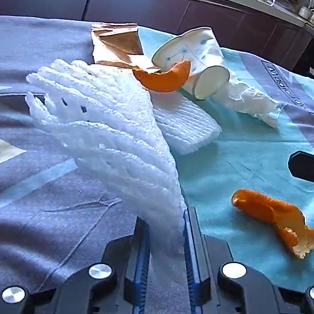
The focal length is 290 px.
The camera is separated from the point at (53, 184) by 182 millimetres.
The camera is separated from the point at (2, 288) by 123 millimetres.
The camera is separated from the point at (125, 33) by 348 millimetres.
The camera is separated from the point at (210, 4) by 828 millimetres.
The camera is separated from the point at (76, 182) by 191 millimetres.
